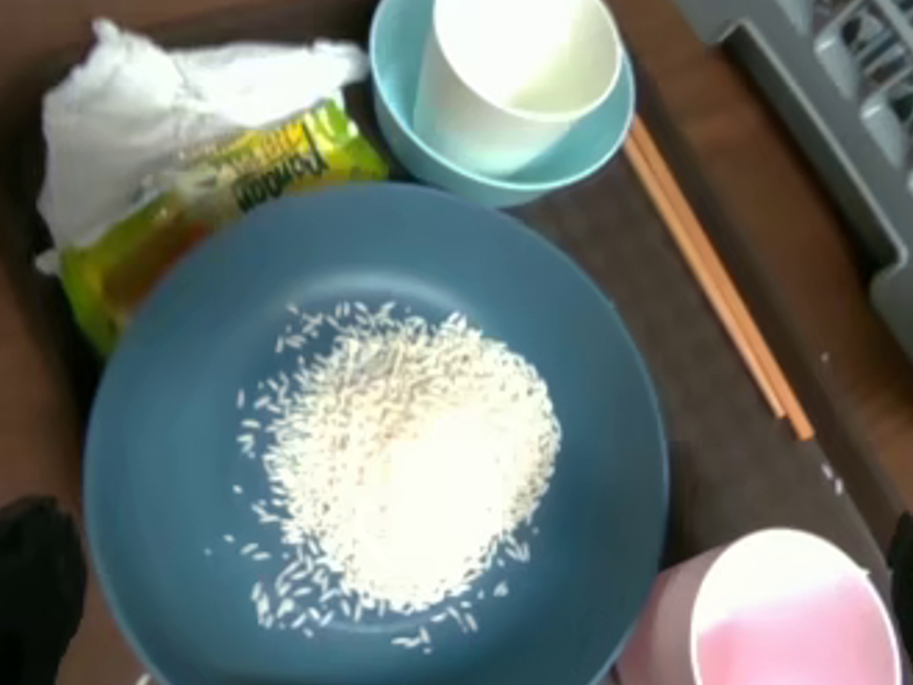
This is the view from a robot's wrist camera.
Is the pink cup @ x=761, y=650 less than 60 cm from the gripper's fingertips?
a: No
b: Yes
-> b
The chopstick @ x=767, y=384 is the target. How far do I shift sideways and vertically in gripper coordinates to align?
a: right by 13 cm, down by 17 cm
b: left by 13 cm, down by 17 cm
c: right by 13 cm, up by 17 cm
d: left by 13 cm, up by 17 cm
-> a
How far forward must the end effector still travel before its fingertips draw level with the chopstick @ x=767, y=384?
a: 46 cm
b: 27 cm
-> b
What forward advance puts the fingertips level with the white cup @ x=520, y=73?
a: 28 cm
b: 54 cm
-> a
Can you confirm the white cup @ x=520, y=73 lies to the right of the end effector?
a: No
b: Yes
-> b
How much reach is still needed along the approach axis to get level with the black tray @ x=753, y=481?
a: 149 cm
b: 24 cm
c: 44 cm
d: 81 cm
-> b
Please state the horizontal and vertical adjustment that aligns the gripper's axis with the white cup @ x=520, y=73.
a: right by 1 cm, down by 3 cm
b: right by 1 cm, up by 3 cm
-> a
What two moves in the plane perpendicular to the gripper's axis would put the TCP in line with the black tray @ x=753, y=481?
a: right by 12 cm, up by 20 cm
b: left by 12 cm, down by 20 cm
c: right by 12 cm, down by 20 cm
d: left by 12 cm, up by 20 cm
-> c
